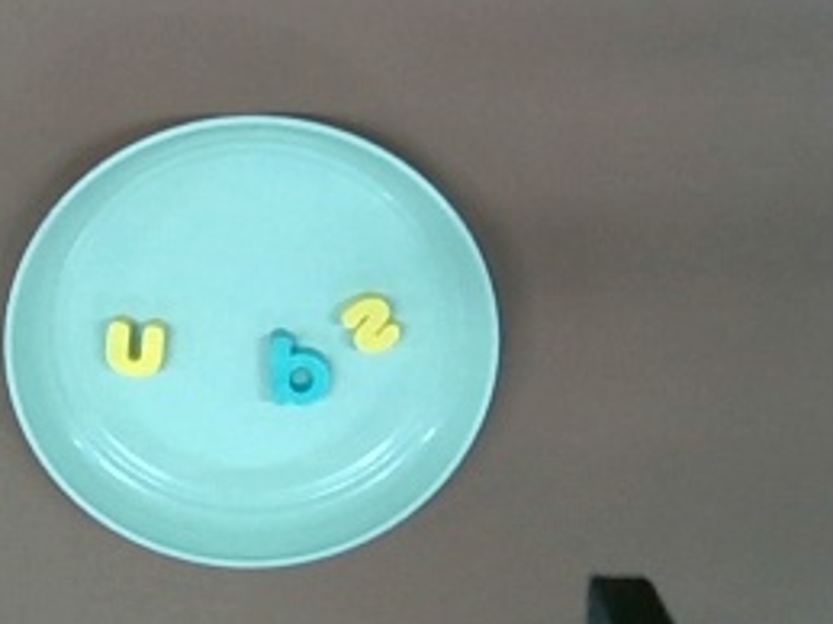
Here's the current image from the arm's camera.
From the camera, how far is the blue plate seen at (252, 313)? 516 millimeters.
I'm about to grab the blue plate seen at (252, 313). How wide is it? 196 millimeters.
